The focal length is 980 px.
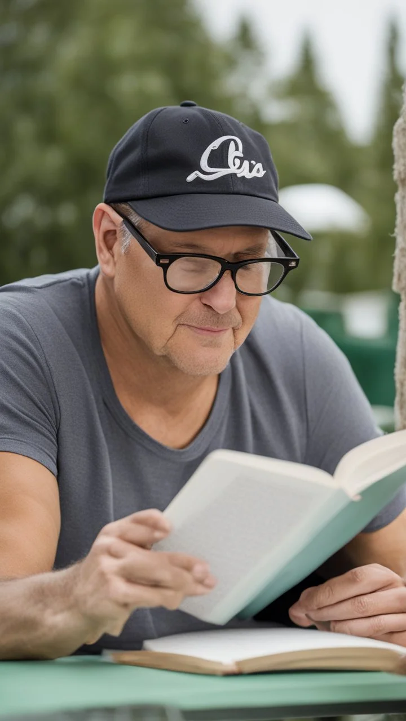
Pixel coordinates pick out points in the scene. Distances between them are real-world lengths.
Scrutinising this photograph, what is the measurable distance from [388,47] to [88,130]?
51.7ft

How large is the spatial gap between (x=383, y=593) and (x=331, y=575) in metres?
0.36

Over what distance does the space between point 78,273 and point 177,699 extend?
3.40ft

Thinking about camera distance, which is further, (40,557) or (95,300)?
(95,300)

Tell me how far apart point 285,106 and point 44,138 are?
41.5 feet

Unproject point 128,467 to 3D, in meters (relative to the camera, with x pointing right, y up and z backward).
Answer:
(-0.14, -0.20, -1.82)

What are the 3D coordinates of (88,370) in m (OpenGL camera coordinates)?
(-0.21, -0.02, -1.84)

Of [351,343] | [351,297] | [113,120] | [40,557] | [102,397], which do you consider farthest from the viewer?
[351,297]

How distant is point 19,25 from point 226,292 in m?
17.6

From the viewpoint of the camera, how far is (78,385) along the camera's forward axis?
5.86 ft

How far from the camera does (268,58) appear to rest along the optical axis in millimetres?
26031

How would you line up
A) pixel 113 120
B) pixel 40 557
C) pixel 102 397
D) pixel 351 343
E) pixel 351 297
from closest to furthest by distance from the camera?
pixel 40 557 → pixel 102 397 → pixel 351 343 → pixel 113 120 → pixel 351 297

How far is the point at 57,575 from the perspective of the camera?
1.37 metres

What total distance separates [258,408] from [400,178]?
0.53 m

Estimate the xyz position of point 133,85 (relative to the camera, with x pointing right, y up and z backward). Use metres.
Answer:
(-1.02, 4.03, -14.40)

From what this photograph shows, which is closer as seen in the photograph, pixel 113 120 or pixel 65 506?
pixel 65 506

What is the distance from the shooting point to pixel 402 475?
1.42 metres

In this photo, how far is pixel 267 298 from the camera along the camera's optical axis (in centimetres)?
220

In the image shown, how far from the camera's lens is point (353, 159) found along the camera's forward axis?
29.1 metres

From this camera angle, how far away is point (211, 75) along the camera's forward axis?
54.6 ft

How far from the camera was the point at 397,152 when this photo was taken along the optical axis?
1916 mm

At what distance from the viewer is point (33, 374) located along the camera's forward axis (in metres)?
1.71

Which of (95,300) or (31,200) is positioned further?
(31,200)
